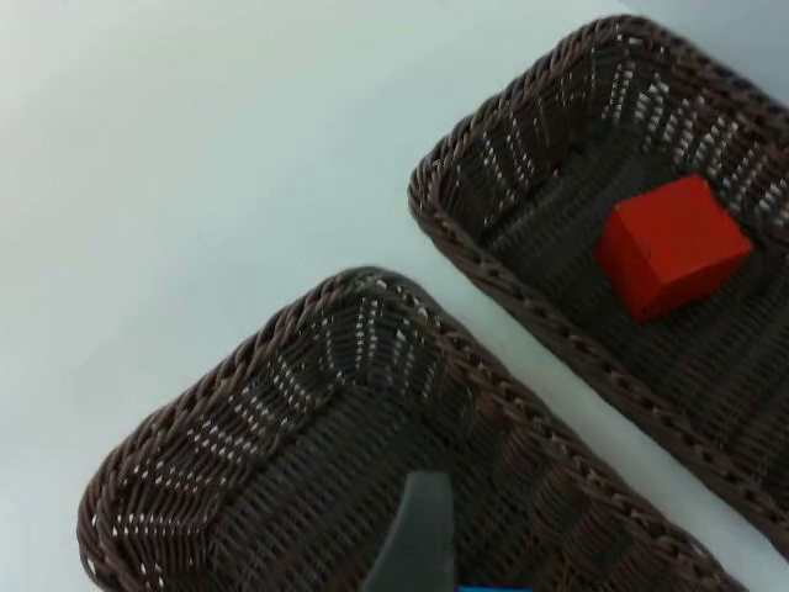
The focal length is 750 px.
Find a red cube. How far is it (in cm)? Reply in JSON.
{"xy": [673, 244], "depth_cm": 37.1}
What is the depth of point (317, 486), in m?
0.377
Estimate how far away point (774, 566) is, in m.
0.376
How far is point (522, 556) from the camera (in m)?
0.365
